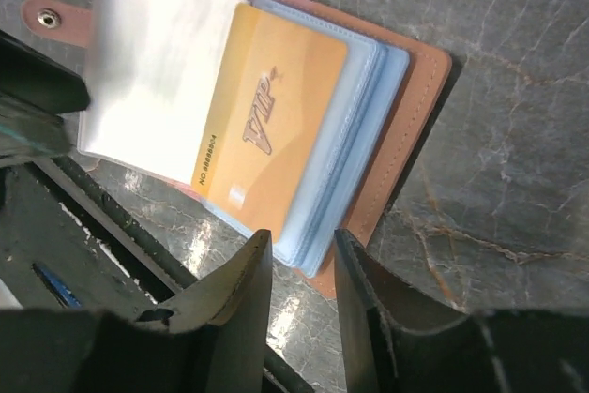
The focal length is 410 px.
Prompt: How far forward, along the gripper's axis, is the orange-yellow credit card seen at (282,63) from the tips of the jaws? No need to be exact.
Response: 6 cm

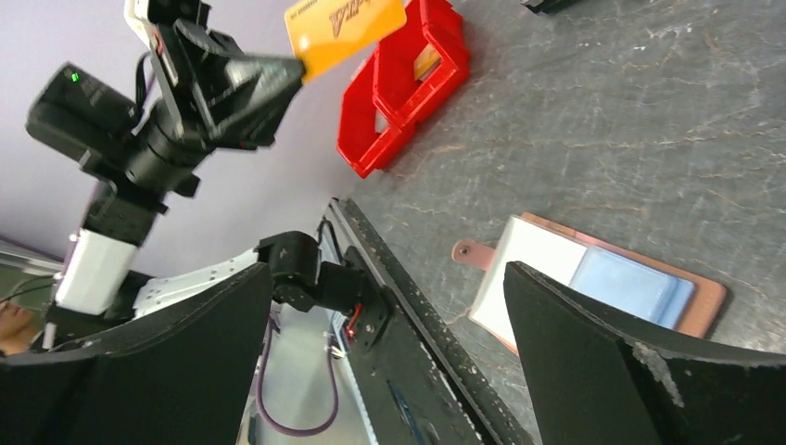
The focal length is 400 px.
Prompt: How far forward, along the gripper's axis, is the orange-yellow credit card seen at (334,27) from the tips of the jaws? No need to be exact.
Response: 18 cm

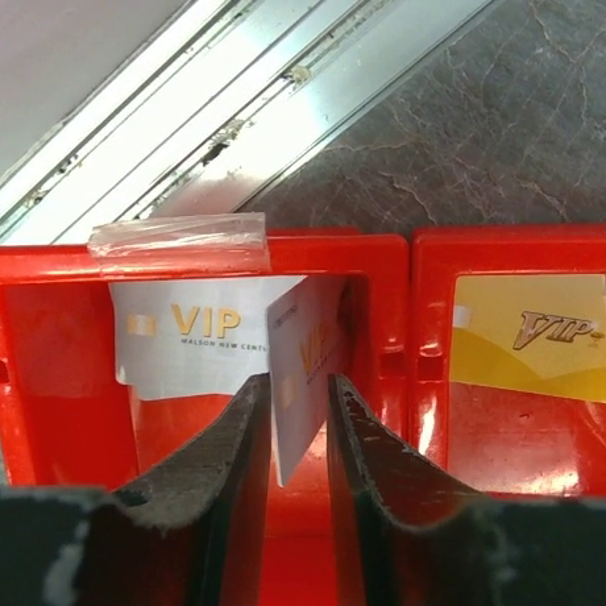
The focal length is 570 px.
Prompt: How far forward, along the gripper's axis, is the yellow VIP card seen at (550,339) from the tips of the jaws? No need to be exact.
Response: 5 cm

